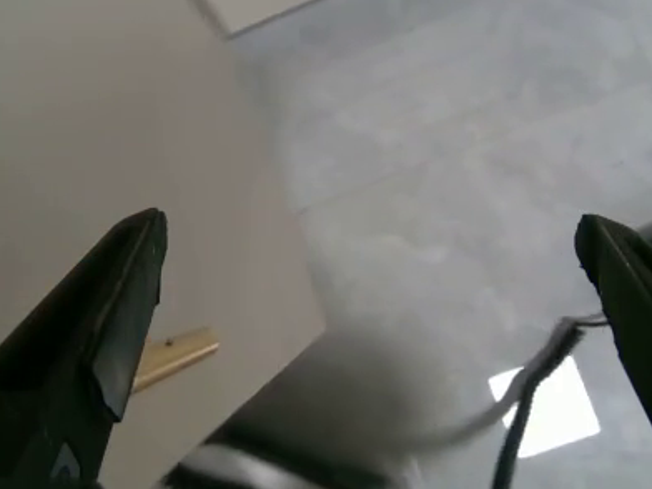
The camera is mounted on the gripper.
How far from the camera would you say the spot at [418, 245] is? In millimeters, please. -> The depth is 750 millimeters.
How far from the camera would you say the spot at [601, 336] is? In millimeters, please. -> The depth is 723 millimeters.
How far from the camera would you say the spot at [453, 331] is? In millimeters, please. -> The depth is 746 millimeters.
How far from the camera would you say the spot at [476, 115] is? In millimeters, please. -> The depth is 742 millimeters.
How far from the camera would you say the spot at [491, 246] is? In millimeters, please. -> The depth is 738 millimeters.
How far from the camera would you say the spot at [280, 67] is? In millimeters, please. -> The depth is 781 millimeters.
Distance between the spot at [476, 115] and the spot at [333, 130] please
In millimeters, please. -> ~198 millimeters
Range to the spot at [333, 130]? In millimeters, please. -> The camera is 768 millimeters from the spot at [333, 130].
